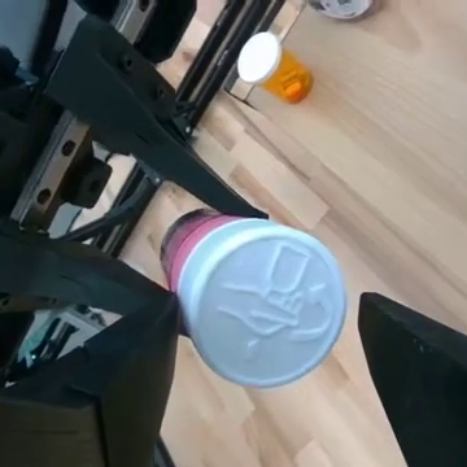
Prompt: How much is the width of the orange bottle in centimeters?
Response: About 4.0 centimetres

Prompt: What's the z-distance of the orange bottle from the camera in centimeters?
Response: About 36.8 centimetres

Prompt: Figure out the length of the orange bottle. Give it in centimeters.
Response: About 7.4 centimetres

